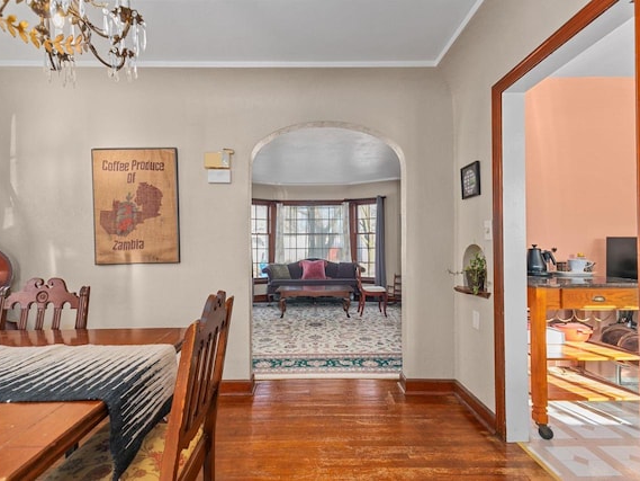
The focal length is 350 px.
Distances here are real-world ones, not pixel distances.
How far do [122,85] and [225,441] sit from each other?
2.74 meters

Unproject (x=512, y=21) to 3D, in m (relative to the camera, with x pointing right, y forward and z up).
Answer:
(1.06, 1.97, 1.21)

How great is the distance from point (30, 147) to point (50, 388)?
100 inches

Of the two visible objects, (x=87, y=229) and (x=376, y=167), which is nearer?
(x=87, y=229)

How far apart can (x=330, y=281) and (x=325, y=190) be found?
2178 mm

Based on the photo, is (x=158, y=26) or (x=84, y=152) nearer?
(x=158, y=26)

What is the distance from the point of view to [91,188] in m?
2.74

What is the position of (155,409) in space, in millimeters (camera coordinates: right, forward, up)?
(-580, 1203, -595)

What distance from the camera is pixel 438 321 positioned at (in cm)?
285

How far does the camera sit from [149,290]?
109 inches

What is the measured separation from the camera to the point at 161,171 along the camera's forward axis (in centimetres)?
275

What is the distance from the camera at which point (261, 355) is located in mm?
3814

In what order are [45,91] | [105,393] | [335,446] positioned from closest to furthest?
[105,393], [335,446], [45,91]

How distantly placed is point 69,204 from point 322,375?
2576mm

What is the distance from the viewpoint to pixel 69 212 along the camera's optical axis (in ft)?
8.97

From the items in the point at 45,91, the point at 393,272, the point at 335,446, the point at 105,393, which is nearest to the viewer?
the point at 105,393

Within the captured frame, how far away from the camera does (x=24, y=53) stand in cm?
248

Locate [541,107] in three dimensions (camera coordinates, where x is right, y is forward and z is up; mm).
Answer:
(1847, 2976, 1109)

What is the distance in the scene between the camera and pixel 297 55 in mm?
2597

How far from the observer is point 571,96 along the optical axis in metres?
2.97

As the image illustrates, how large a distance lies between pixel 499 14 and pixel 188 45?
6.61 feet

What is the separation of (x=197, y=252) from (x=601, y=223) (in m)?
3.40

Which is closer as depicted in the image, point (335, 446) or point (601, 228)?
point (335, 446)
